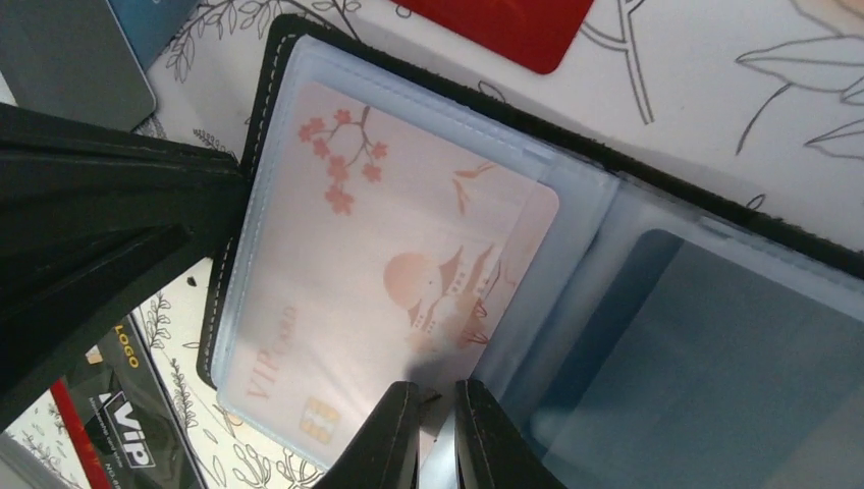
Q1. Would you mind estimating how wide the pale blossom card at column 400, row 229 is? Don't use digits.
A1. Six centimetres

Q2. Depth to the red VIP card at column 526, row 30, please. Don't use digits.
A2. Eight centimetres

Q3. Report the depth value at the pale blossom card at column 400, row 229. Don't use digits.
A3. Nine centimetres

